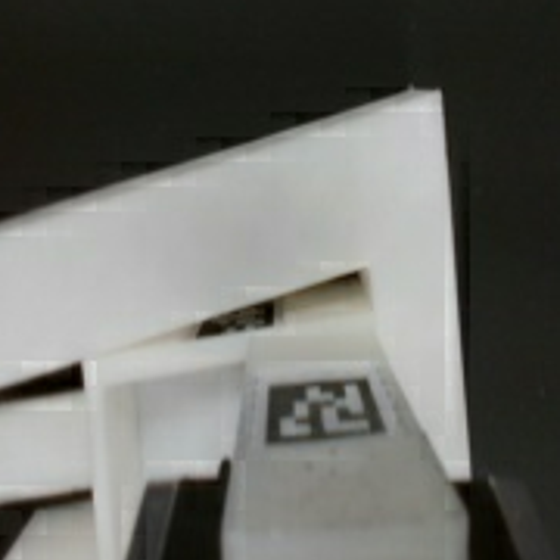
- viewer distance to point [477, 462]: 15.4 centimeters
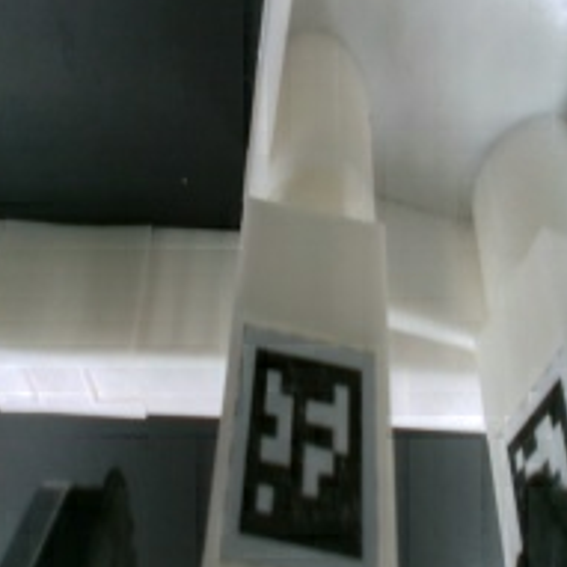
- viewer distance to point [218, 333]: 15.3 centimeters
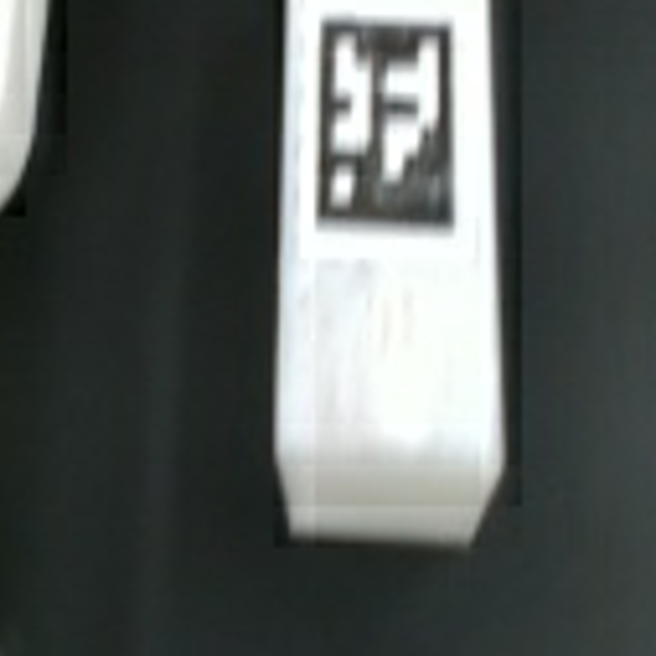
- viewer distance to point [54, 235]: 14.9 centimeters
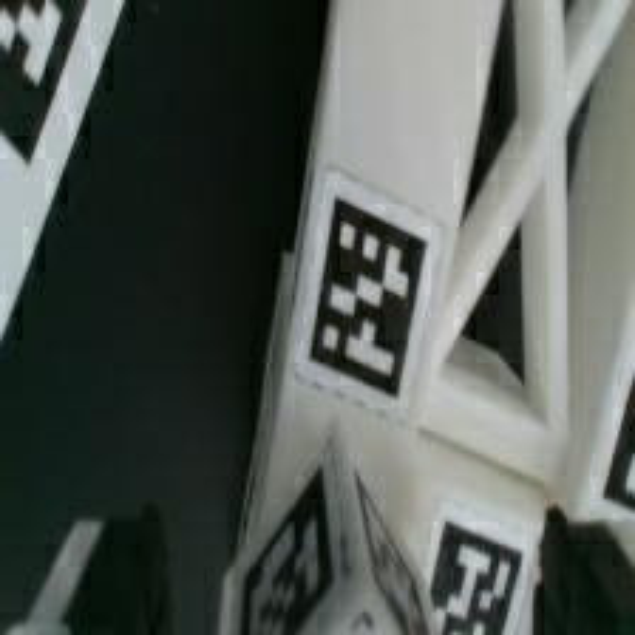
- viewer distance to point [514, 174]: 10.0 centimeters
